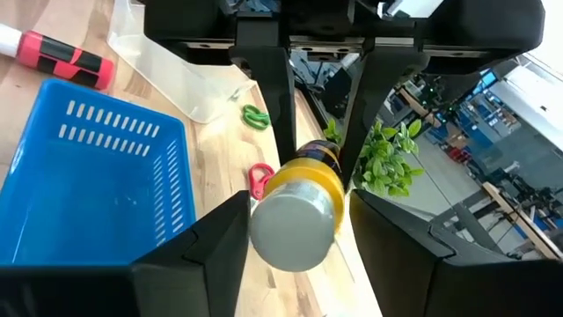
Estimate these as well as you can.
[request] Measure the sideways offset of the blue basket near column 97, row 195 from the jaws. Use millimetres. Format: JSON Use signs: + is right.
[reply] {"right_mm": -167}
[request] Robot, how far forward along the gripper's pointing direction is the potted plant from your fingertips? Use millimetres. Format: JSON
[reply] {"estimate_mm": 297}
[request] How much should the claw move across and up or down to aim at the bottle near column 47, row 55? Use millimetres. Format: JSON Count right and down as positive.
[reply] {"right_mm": -237, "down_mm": -50}
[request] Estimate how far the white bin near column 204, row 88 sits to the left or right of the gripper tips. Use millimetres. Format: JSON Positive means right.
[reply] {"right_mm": -132}
